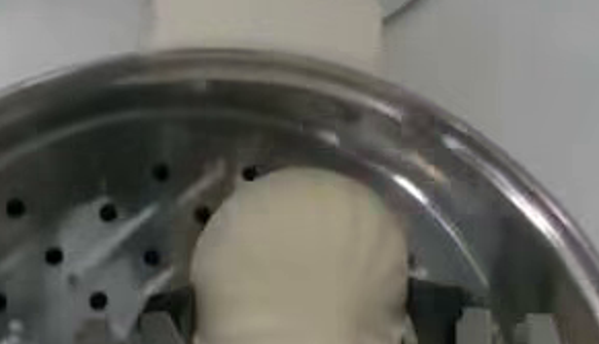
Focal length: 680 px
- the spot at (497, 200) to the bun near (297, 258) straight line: 7.0 cm
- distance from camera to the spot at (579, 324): 23.7 cm
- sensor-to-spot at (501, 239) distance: 25.2 cm
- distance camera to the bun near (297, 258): 22.8 cm
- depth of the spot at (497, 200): 23.2 cm
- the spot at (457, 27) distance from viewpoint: 46.0 cm
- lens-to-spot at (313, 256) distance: 22.8 cm
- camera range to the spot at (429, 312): 20.9 cm
